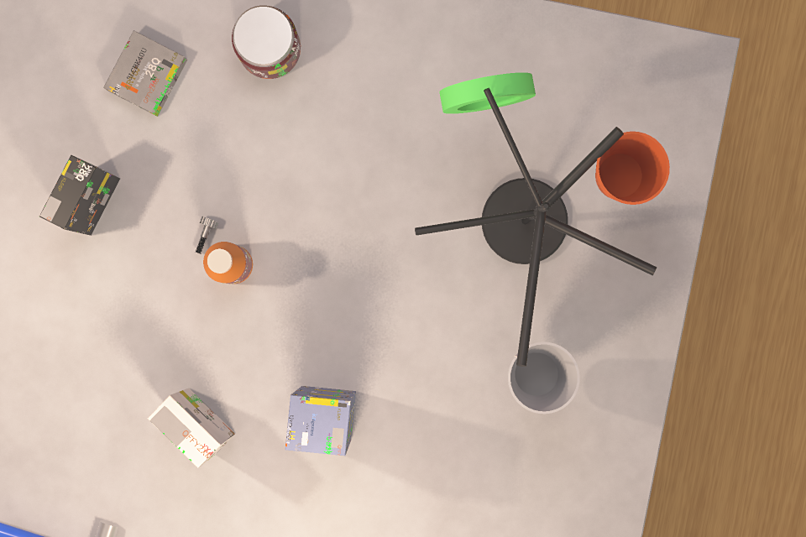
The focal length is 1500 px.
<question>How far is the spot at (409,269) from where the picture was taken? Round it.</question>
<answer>200 cm.</answer>
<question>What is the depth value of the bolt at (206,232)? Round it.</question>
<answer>199 cm.</answer>
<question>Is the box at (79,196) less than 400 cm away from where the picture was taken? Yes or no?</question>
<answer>Yes.</answer>
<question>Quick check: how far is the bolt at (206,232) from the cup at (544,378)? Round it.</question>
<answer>49 cm.</answer>
